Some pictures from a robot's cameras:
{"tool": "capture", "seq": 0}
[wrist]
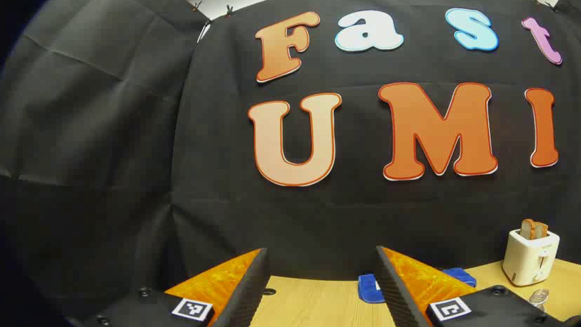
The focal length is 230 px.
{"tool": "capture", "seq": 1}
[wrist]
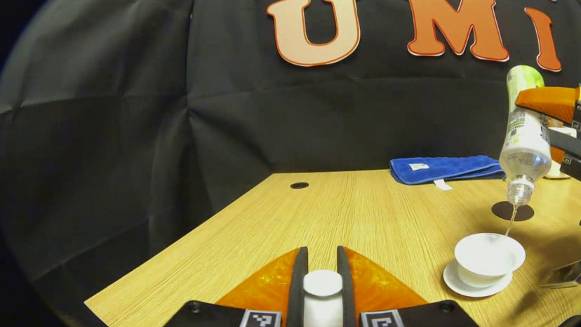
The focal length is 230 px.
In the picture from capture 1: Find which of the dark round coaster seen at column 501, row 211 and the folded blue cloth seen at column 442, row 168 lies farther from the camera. The folded blue cloth.
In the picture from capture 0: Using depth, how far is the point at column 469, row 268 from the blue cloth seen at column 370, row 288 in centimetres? 35.3 centimetres.
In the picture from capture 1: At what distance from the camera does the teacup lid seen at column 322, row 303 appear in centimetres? 9.1 centimetres.
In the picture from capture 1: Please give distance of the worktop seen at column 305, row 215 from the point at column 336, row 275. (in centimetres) 37.7 centimetres.
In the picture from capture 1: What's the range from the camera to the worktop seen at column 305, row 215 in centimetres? 48.1 centimetres.
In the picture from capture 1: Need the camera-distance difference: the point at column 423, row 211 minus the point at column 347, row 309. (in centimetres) 32.9 centimetres.
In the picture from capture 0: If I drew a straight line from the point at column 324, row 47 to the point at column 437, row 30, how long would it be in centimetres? 42.0 centimetres.
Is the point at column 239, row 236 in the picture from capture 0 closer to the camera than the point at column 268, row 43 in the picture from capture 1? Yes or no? No.
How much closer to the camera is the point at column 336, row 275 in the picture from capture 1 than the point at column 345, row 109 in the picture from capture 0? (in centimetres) 52.5 centimetres.
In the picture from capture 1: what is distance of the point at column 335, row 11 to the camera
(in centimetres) 53.8 centimetres.
